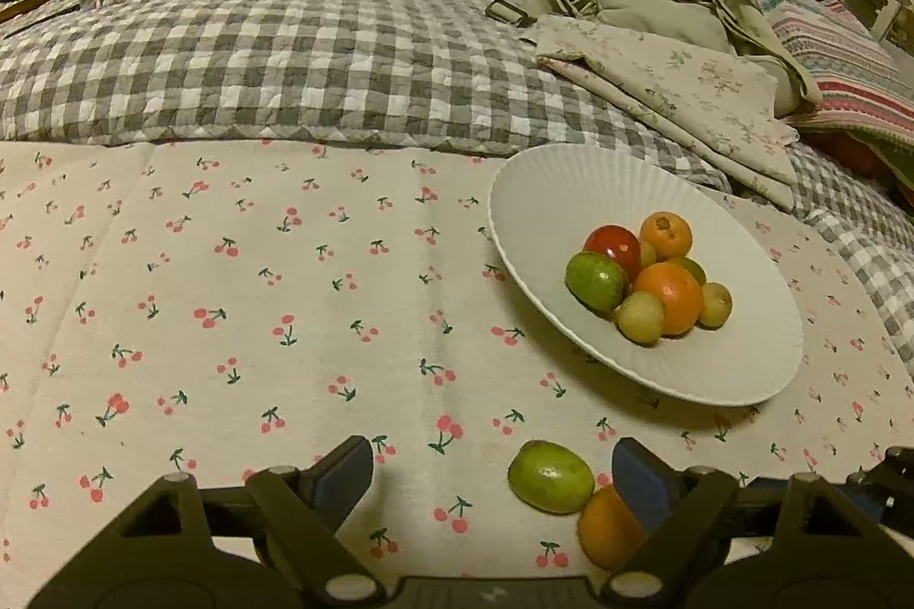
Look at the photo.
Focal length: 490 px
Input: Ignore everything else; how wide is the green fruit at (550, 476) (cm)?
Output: 3.5
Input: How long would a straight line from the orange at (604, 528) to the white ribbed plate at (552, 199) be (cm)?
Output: 20.2
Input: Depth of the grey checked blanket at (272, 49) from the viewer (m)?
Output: 0.286
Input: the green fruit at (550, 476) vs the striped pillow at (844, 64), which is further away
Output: striped pillow
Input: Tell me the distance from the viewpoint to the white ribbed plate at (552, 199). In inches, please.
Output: 11.7
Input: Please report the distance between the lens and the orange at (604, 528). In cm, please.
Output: 17.2
